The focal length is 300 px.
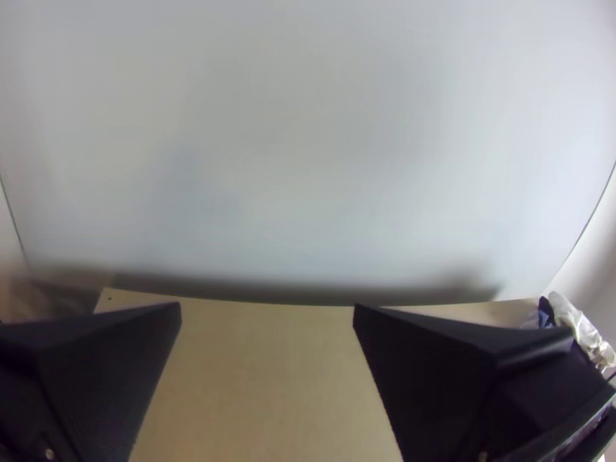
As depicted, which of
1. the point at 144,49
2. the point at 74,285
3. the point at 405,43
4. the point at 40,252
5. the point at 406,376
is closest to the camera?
the point at 406,376

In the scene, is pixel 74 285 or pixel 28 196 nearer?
pixel 28 196

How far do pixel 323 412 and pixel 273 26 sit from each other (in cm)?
58.6

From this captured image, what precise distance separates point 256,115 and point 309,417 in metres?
0.48

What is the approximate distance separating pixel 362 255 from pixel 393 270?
0.11 meters

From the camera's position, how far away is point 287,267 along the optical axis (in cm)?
65.1

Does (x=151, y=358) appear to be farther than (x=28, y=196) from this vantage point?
No

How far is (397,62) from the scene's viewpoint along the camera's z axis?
41.2 cm

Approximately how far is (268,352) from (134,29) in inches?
22.45

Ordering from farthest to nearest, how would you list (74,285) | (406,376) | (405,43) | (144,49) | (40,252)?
(74,285) → (40,252) → (405,43) → (144,49) → (406,376)

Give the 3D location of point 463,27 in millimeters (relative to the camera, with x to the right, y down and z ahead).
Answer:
(288, -351, 373)

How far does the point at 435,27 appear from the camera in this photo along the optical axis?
374 millimetres

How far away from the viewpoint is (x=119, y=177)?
45.9cm

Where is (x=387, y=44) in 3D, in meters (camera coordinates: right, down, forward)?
(0.137, -0.294, 0.391)

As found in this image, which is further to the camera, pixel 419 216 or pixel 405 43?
pixel 419 216

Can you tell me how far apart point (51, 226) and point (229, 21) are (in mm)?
583

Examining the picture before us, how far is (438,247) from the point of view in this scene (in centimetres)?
68.4

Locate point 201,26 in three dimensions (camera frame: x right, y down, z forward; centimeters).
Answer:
(-14.3, -30.1, 33.6)

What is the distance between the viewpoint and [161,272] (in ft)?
2.02

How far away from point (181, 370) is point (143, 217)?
1.010ft

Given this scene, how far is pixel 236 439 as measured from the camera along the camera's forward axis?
0.34 m

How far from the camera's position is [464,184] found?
0.58 m

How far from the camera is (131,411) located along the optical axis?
61mm
